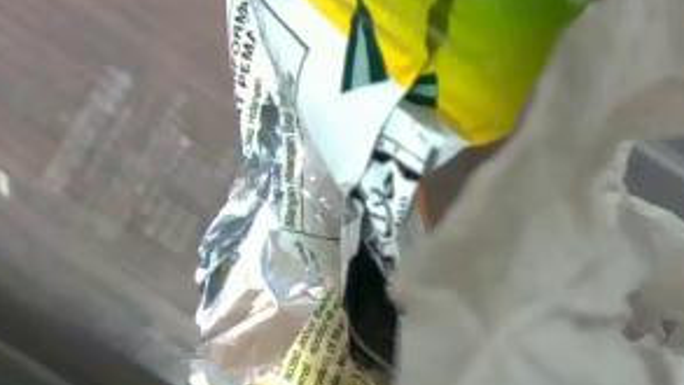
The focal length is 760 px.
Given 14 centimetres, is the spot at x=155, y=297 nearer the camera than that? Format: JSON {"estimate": false}
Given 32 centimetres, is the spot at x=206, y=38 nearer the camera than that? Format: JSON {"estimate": true}
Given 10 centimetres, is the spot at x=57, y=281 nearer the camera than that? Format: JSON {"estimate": false}
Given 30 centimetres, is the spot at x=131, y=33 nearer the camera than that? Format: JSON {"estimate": true}
